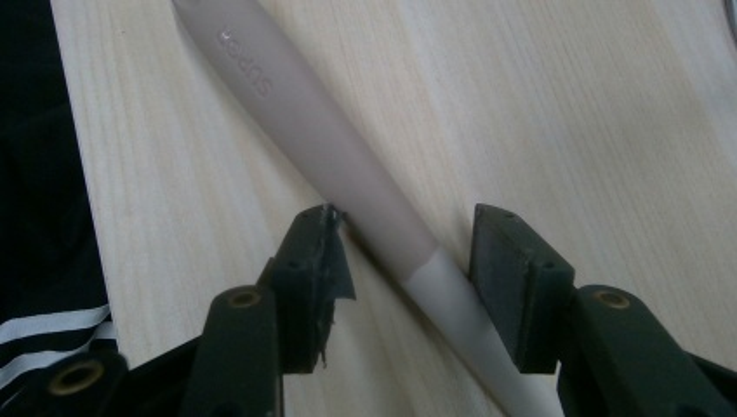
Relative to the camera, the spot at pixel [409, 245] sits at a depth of 8.8cm.
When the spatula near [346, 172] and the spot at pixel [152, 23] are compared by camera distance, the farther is the spot at pixel [152, 23].
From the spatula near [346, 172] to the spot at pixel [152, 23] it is 9.1cm.
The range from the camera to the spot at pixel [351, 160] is 9.0cm.
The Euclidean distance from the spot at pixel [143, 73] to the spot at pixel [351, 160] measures 8.2cm.
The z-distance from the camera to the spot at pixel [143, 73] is 12.1cm.
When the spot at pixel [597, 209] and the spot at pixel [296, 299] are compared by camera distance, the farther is the spot at pixel [597, 209].
